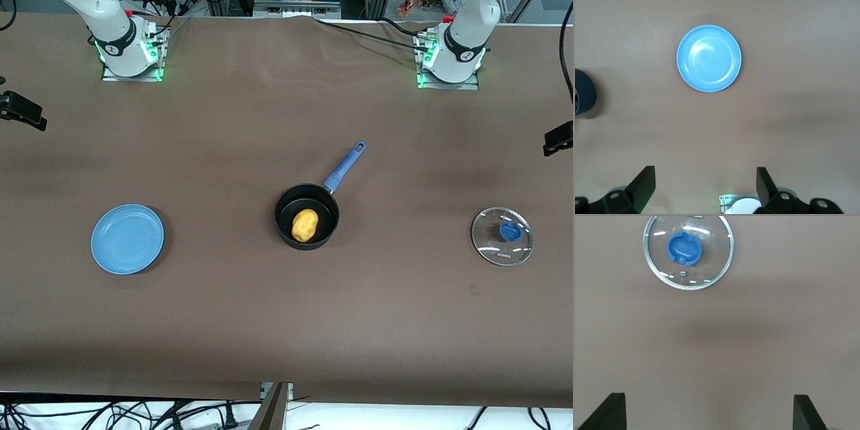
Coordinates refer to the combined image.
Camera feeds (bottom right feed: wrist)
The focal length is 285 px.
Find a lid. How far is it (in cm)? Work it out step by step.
Pixel: (689, 245)
Edge pixels: (643, 244), (733, 244)
Apparent size = 733 − 643 = 90 px
Real size ≈ 17.2 cm
Depth = focal length × real size ÷ apparent size = 285 × 17.2 ÷ 90 = 54.5 cm
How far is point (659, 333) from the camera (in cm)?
59.3
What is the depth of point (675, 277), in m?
0.560
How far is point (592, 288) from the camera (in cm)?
57.3
